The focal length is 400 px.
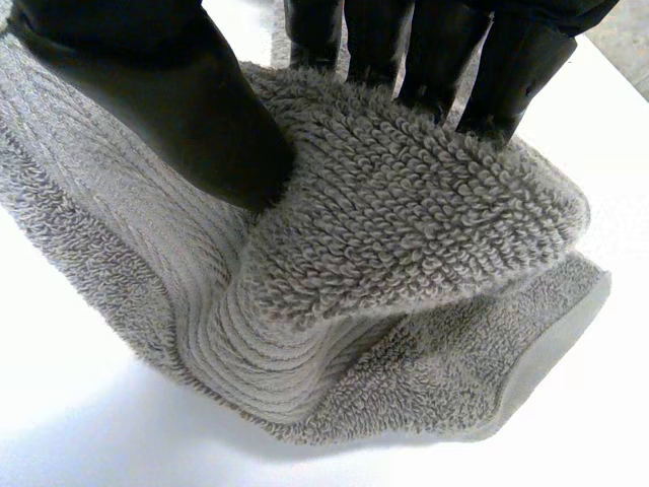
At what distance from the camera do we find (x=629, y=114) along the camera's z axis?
1.748ft

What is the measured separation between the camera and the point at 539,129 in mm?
444

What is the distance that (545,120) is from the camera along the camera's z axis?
1.491ft
